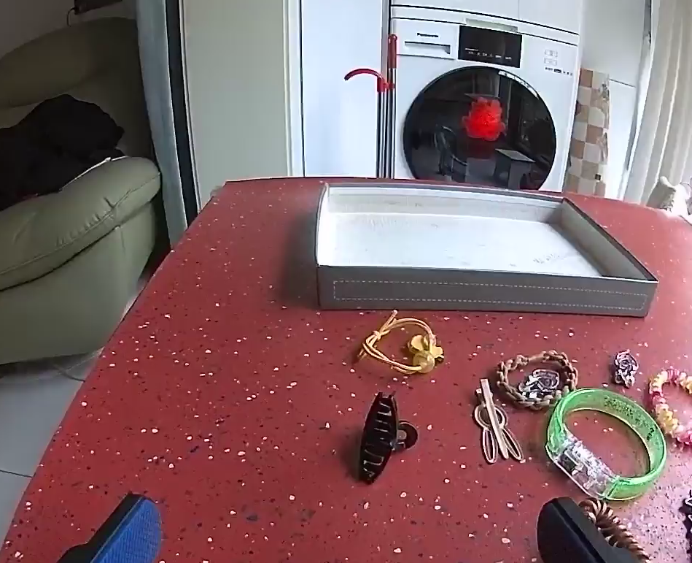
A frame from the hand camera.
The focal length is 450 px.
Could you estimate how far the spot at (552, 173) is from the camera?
54.5 in

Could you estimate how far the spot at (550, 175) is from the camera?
54.7 in

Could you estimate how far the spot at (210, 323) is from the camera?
13.0 in

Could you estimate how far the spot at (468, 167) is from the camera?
55.1 in

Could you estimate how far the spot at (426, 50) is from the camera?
48.2 in

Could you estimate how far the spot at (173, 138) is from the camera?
43.8 in

